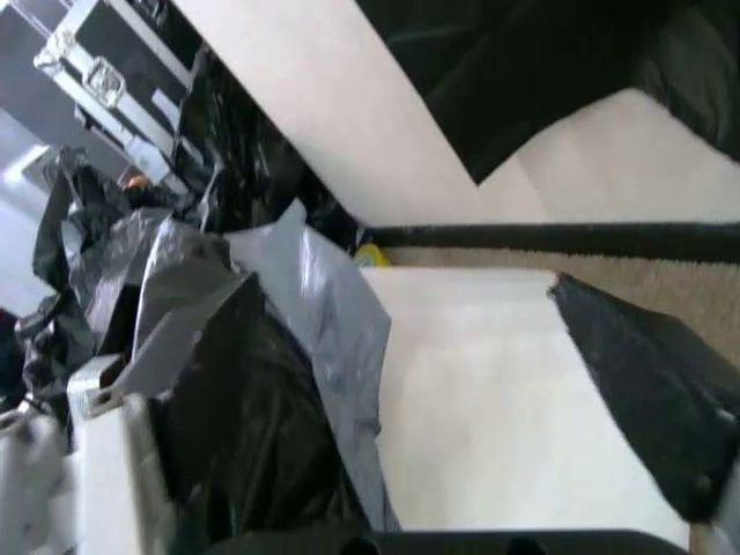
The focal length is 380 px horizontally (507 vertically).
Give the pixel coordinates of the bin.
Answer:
(486, 392)

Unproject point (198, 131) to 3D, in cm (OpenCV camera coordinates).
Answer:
(-37.8, -25.1, 84.0)

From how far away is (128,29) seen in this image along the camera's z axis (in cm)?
100.2

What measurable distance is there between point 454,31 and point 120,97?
39.82 inches

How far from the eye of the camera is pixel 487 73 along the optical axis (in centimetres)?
38.2

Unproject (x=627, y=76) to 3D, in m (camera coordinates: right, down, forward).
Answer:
(0.243, -0.142, 0.345)

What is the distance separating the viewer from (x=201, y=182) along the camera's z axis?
89.9 centimetres

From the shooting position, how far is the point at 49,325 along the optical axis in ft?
2.802

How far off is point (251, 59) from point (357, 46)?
0.252 m

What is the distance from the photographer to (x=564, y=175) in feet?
1.594

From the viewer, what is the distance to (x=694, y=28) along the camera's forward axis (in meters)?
0.245

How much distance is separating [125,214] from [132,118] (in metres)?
0.215

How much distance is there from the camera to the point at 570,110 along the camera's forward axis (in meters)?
0.395

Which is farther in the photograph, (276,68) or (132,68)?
(132,68)

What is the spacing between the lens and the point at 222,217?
791 mm

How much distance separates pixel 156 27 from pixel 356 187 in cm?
71.5

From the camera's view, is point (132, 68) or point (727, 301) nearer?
point (727, 301)
